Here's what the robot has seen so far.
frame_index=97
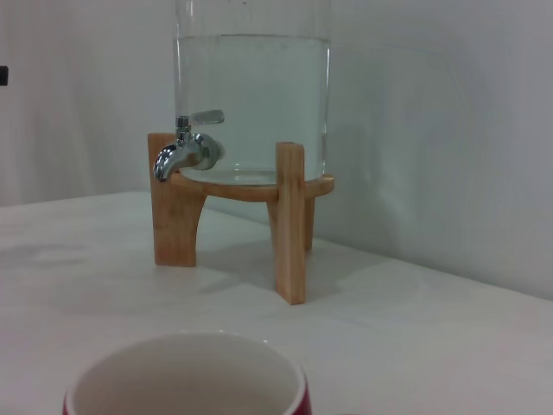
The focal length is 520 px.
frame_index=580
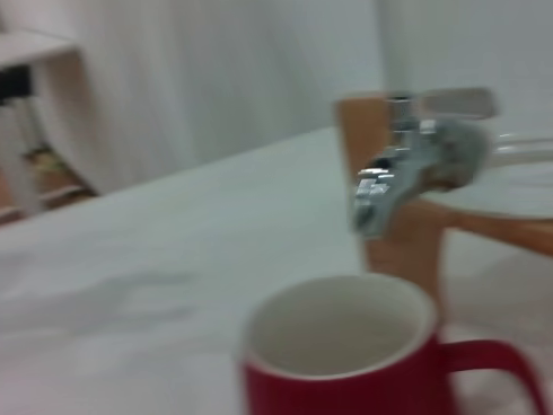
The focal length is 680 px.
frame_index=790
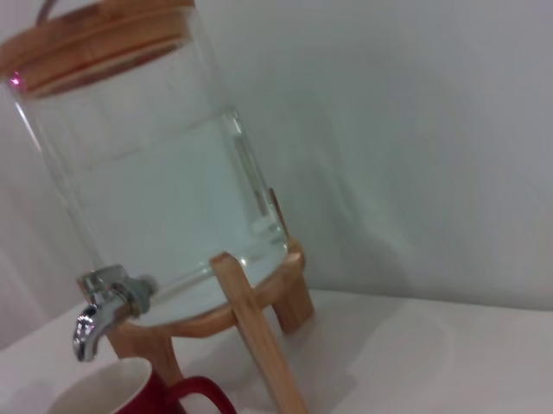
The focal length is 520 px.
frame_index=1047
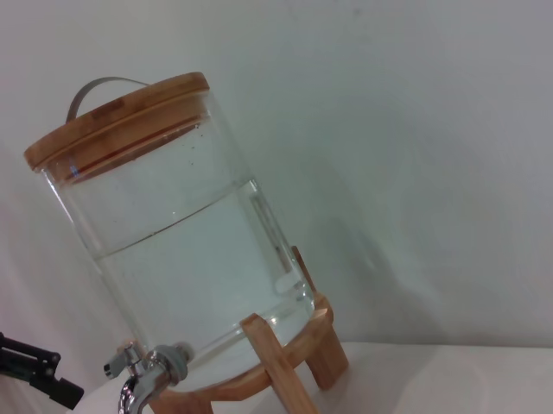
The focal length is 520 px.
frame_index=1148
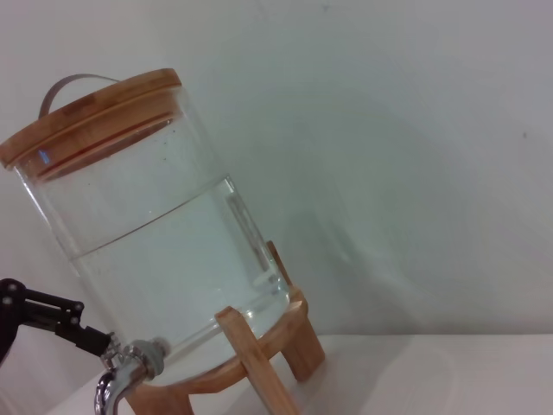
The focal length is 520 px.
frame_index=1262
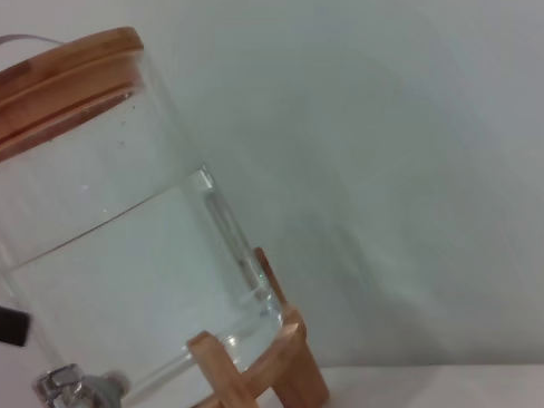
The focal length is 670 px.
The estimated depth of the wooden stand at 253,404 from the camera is 0.39 meters.
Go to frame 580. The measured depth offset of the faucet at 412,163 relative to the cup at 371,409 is 0.04 meters.
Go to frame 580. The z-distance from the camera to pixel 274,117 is 1.01 meters.
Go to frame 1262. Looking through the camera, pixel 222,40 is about 0.52 meters away.
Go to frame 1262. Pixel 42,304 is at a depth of 0.42 meters.
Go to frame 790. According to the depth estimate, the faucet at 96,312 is 0.37 meters from the camera.
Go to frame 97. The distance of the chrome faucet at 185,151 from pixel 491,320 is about 0.30 meters.
